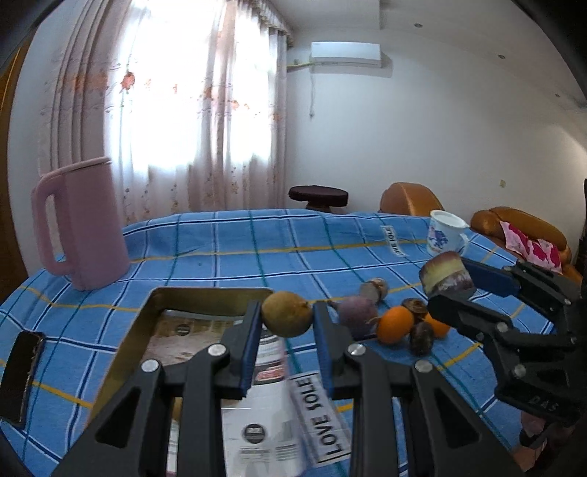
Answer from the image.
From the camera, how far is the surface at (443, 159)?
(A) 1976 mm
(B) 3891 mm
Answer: (A)
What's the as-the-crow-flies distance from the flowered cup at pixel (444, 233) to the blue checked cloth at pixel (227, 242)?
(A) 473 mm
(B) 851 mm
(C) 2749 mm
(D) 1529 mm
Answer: (A)
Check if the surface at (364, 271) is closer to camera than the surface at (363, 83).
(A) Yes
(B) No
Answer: (A)
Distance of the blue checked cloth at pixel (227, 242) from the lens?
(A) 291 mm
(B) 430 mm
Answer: (B)
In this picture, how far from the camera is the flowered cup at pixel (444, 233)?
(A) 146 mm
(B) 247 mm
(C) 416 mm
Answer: (C)
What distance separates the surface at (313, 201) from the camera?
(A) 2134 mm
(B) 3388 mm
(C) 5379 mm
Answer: (A)
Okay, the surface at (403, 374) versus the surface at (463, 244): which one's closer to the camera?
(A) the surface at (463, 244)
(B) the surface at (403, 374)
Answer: (B)
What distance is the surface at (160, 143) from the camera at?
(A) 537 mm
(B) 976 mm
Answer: (B)
